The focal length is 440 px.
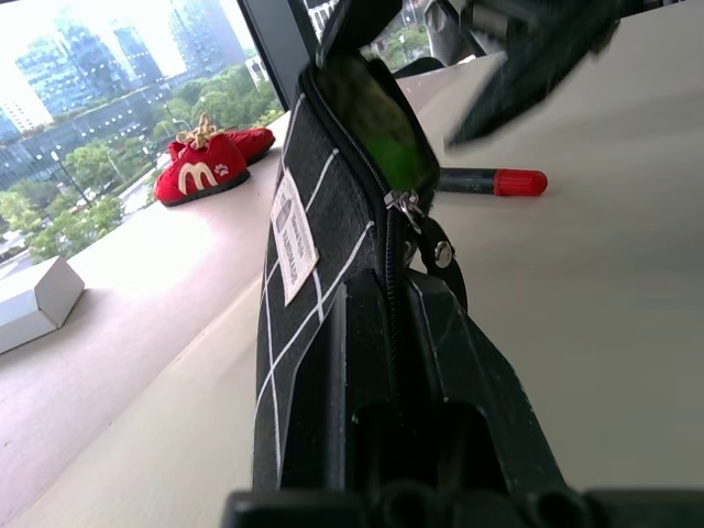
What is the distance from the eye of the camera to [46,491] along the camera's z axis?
207mm

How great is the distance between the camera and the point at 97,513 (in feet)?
0.61

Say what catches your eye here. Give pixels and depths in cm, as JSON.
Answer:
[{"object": "grid pouch", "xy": [319, 275], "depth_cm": 13.9}, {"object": "red marker", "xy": [488, 182], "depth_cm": 28.8}]

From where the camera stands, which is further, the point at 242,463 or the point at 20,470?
the point at 20,470

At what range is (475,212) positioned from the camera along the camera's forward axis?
0.916ft

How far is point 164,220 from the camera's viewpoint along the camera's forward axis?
1.581 feet

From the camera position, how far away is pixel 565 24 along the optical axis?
0.14 m

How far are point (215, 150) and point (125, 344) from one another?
25.2cm

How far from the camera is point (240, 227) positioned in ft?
1.29

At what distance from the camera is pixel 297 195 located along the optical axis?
6.76 inches

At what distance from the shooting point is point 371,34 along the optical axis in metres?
0.17

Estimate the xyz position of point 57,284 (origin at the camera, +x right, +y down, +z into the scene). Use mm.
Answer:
(-247, 15, 370)

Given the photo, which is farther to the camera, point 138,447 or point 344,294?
point 138,447

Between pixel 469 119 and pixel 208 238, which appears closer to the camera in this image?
pixel 469 119

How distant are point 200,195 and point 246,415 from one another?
347 mm

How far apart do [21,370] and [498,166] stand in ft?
1.24

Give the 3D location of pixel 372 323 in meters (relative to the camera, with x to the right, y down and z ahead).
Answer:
(0.004, 0.009, 0.071)

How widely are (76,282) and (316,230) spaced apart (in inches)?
13.04
